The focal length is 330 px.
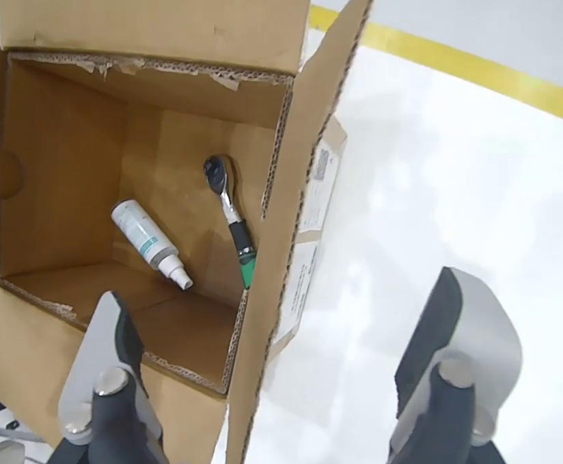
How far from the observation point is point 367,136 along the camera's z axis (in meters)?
0.341

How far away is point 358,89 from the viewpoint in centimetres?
34.0

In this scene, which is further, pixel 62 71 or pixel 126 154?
pixel 126 154

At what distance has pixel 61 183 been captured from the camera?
1.297 feet

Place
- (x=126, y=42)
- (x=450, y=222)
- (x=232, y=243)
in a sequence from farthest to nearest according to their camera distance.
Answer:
(x=232, y=243), (x=450, y=222), (x=126, y=42)

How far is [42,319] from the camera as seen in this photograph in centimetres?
31.4

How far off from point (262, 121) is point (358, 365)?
290 millimetres

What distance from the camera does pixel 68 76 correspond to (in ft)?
1.149

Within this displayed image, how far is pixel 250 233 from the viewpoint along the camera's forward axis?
1.286 ft

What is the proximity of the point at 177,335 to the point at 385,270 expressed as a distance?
22.3cm

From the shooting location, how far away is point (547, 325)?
29.0 cm

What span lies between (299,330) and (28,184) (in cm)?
34.4

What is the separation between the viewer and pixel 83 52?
26.8 centimetres

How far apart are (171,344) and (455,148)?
327mm

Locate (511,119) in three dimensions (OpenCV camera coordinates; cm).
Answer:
(20.8, -10.1, 29.1)

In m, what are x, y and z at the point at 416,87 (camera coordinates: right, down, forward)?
(0.129, -0.138, 0.319)

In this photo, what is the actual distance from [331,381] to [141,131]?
0.401 metres

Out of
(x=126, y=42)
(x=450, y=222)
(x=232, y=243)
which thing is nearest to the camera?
(x=126, y=42)

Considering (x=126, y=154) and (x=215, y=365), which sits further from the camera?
(x=126, y=154)

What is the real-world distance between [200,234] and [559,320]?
15.80 inches

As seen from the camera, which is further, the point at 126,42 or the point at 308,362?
the point at 308,362

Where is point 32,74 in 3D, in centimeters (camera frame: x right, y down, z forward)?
(-24.8, -15.6, 33.2)

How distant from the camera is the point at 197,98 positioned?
0.317m
